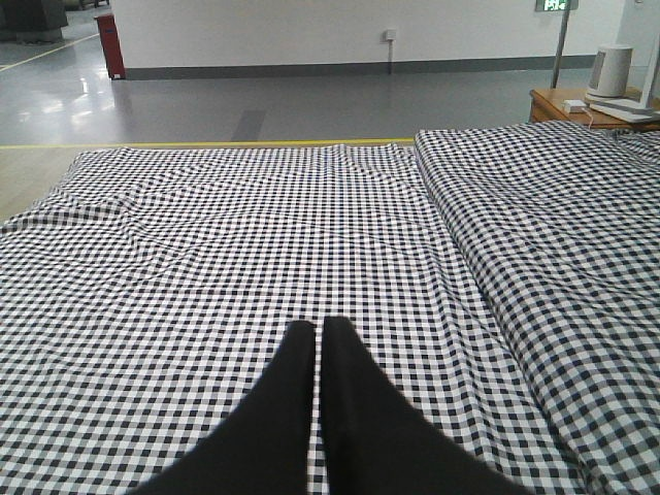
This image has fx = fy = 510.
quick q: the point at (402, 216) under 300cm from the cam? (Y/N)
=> Y
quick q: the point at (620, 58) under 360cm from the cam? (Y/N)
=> Y
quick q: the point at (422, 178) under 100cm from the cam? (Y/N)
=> N
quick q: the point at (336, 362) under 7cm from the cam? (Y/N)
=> N
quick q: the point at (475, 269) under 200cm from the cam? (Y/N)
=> Y
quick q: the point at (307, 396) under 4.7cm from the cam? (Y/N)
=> N
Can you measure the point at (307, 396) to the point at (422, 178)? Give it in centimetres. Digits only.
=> 125.0
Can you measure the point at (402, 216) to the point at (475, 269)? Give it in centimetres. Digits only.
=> 27.3
